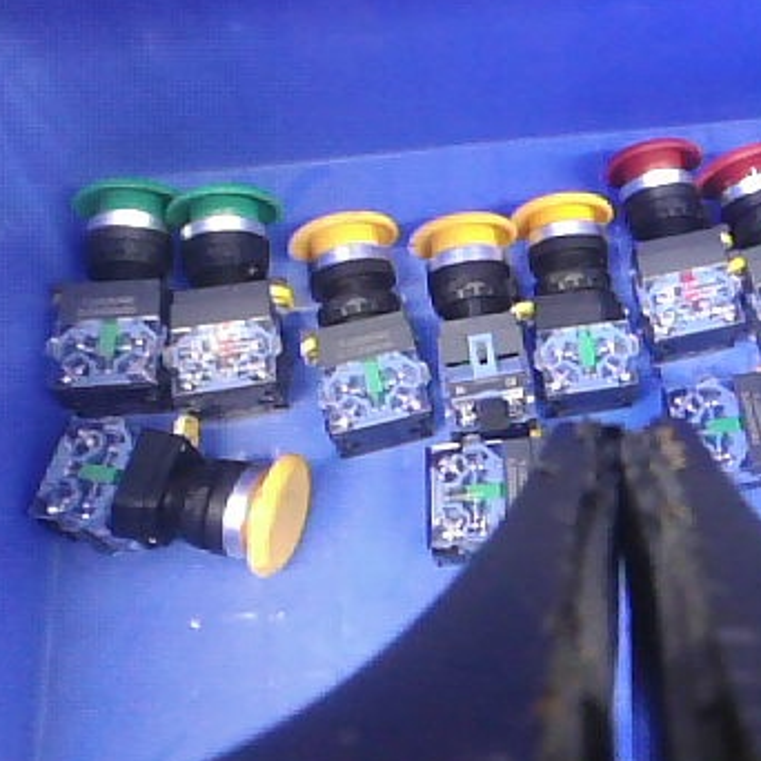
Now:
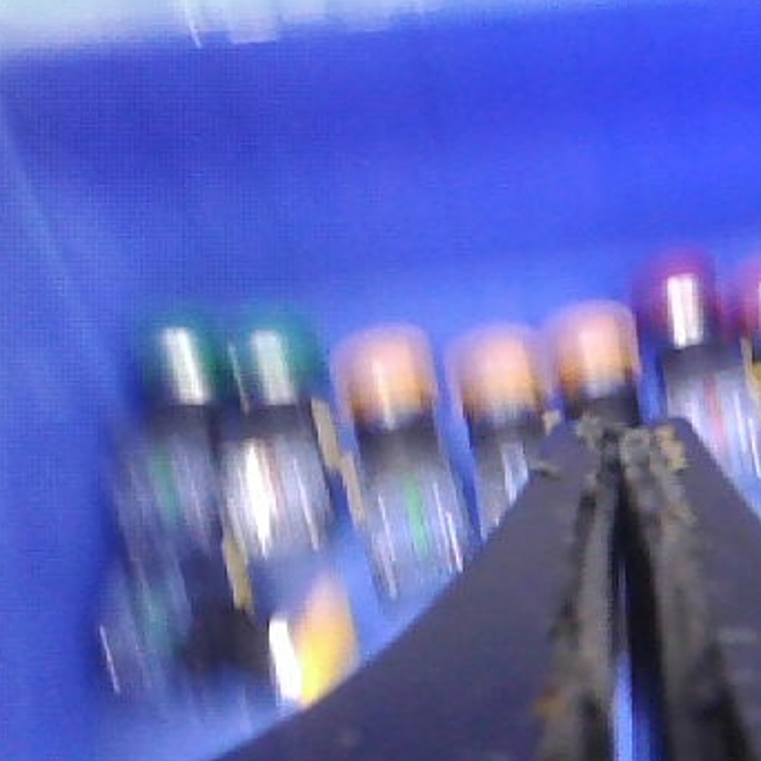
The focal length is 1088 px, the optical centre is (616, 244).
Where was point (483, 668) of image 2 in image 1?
on the gripper
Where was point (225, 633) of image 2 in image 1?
[176, 496]
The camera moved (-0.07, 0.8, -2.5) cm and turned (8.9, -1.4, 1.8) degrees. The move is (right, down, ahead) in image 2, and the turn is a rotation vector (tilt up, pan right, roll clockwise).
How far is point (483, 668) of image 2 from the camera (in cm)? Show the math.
Same point in image 1: it moves with the camera, so can't triangulate
Depth ≈ 6.7 cm
